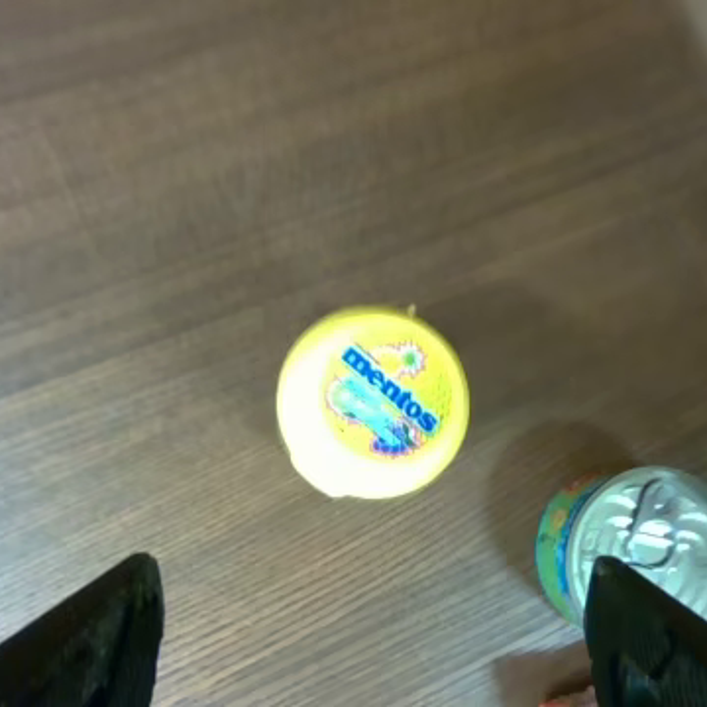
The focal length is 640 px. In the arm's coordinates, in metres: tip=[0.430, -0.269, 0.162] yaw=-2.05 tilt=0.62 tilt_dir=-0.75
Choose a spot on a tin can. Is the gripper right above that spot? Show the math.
Tin can: at (645, 517)
Going straight down, the gripper lands at: (297, 504)
Error right in the picture: about 0.135 m
Error up in the picture: about -0.004 m
Picture right, in the arm's axes = (cos(yaw), sin(yaw)) = (cos(-2.05), sin(-2.05)) = (-0.461, -0.887)
Picture up, in the arm's axes = (-sin(yaw), cos(yaw)) = (0.887, -0.461)
Move = error right * picture right + error up * picture up = 0.135 * (-0.461, -0.887) + (-0.004) * (0.887, -0.461) = (-0.066, -0.118) m
Goal = tip + move = (0.430, -0.269) + (-0.066, -0.118) = (0.364, -0.387) m
Length of the move = sqrt((-0.066)^2 + (-0.118)^2) = 0.135 m
Lined up (within 0.02 m)? 0.135 >= 0.02, so no
